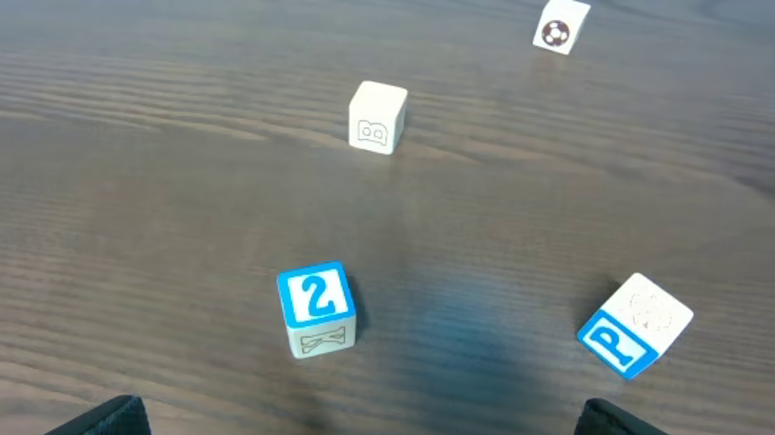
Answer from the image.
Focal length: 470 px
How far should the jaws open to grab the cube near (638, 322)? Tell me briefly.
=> Somewhere near 4.1 centimeters.
